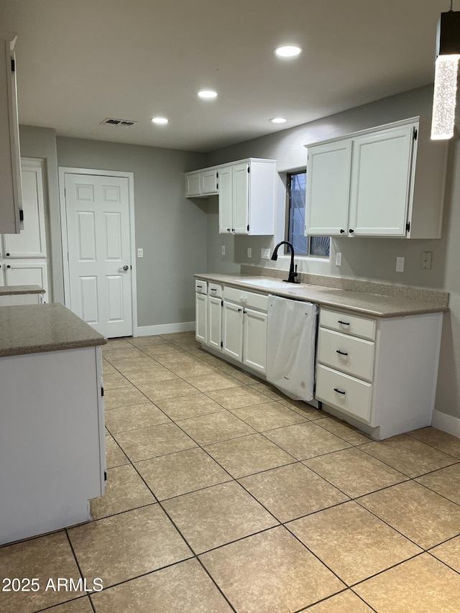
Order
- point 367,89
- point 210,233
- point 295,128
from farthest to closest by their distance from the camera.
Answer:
1. point 210,233
2. point 295,128
3. point 367,89

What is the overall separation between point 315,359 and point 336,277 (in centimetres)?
94

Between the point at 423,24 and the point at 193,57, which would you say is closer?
the point at 423,24

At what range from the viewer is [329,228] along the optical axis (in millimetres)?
3676

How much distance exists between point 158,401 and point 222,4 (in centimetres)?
276

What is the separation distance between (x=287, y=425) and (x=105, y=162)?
3903 mm

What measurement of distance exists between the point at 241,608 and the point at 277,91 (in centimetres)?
323

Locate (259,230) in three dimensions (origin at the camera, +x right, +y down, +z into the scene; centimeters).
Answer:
(31, -80, 482)

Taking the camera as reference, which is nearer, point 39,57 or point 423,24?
point 423,24

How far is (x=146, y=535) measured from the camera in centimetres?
207

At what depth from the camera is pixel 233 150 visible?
18.3 ft

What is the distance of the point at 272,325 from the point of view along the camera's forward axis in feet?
12.8

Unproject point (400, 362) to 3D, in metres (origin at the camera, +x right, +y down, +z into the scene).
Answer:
(1.14, 0.37, 3.04)

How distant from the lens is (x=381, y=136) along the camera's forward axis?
3137 millimetres

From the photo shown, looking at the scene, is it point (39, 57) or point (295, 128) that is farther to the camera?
point (295, 128)

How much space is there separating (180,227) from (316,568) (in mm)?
4861

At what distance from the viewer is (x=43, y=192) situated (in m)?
4.96

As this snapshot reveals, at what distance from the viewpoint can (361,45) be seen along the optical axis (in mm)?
2553

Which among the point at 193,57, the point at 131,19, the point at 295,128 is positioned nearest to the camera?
the point at 131,19

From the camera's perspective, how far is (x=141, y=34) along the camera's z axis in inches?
95.7

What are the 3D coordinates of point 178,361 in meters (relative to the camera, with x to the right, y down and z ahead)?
(-0.55, 0.59, 4.92)

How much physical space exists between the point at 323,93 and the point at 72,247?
3.42 m

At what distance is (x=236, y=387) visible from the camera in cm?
410
